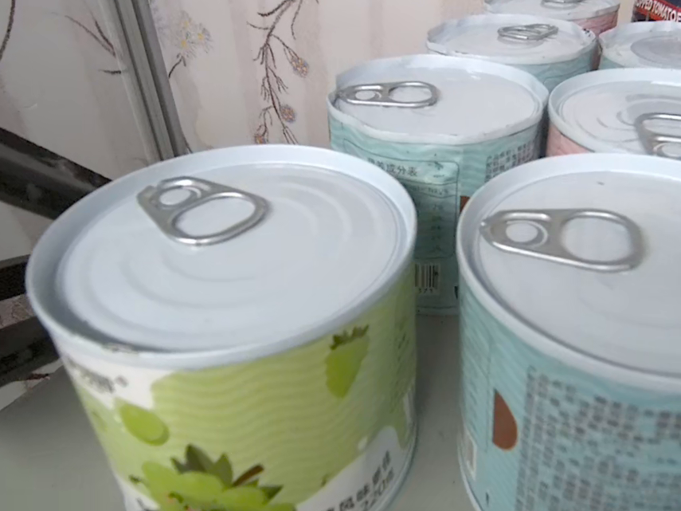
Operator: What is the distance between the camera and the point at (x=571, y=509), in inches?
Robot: 3.8 in.
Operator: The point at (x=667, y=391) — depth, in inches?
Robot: 2.9 in.
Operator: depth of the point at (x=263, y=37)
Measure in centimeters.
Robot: 64.0 cm.
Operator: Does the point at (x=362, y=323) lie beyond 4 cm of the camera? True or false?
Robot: True.
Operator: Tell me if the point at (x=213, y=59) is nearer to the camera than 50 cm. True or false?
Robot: False.
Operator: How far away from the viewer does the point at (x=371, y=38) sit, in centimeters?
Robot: 56.1 cm.
